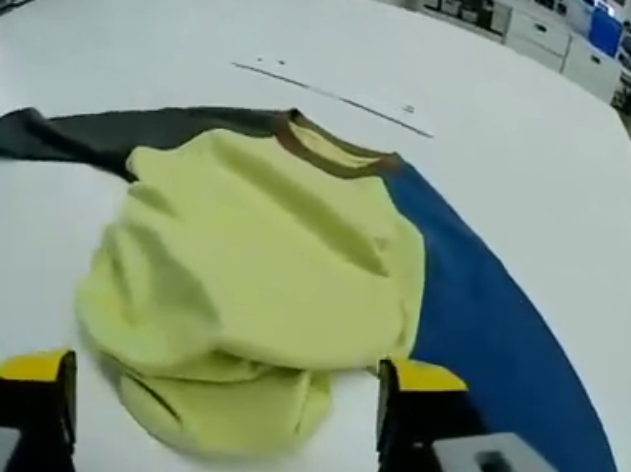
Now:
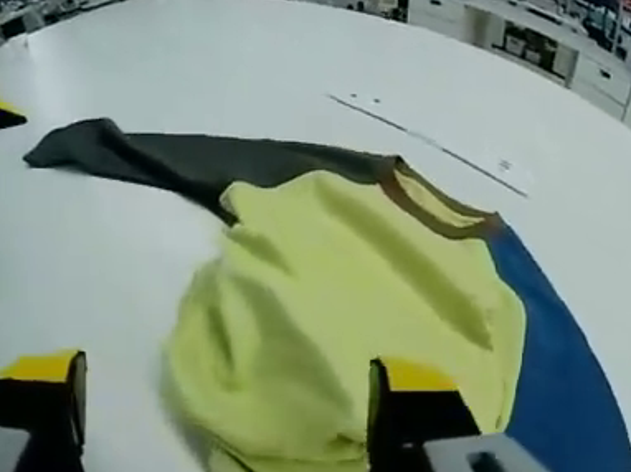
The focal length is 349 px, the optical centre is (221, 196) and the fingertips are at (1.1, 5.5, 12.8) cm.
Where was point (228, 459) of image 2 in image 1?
[134, 384]
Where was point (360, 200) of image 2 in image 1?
[255, 152]
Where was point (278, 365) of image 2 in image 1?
[169, 299]
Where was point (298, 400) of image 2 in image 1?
[186, 327]
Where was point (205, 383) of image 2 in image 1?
[111, 322]
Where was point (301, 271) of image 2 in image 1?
[188, 216]
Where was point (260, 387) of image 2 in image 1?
[155, 319]
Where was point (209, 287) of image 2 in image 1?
[111, 239]
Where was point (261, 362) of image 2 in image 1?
[155, 298]
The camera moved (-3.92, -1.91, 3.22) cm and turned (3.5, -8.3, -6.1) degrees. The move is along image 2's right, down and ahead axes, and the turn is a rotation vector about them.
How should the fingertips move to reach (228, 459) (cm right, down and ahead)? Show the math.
In image 1: (134, 384)
Lens distortion: too large to triangulate
Estimated depth ≈ 13.9 cm
Right of the camera ≈ 0.4 cm
Down from the camera ≈ 13.2 cm
From the fingertips = (right, down, depth) − fingertips = (0.4, 13.2, 13.9) − (1.1, 5.5, 12.8) = (-0.7, 7.7, 1.1) cm
If I closed now, would that point be between the fingertips? no
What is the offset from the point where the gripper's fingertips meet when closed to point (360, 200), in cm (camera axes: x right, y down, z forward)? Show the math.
In image 1: (255, 152)
Lens distortion: too large to triangulate
Estimated depth ≈ 27.8 cm
Right of the camera ≈ 11.7 cm
Down from the camera ≈ 0.3 cm
From the fingertips = (right, down, depth) − fingertips = (11.7, 0.3, 27.8) − (1.1, 5.5, 12.8) = (10.6, -5.2, 15.0) cm
If I closed now, would that point be between the fingertips? no
